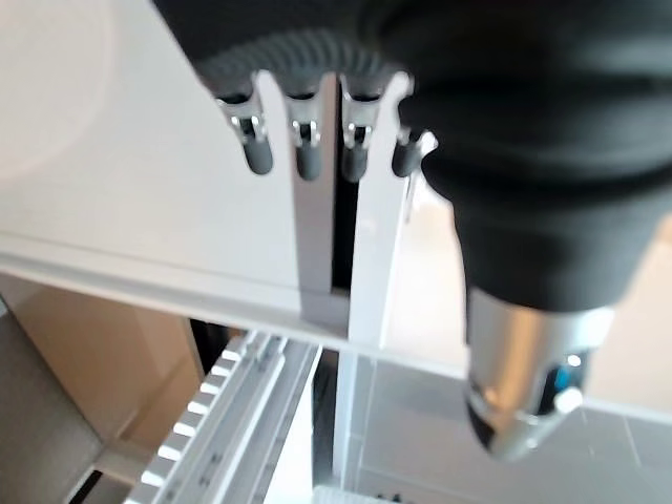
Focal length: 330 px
Between the surface at (193, 308) and the surface at (480, 284), the object deeper in the scene is the surface at (193, 308).
The straight-line distance between the surface at (56, 113) and the surface at (257, 358) is 306 mm.
Comparing how far the surface at (394, 67) and the surface at (257, 358) are from the camera, the farther is the surface at (257, 358).
From where the picture was taken, the surface at (56, 113) is about 285 mm away.
distance from the surface at (315, 40) to the surface at (394, 67) is roughly 16 mm
Judging by eye, the surface at (557, 385) is 67 mm from the camera.
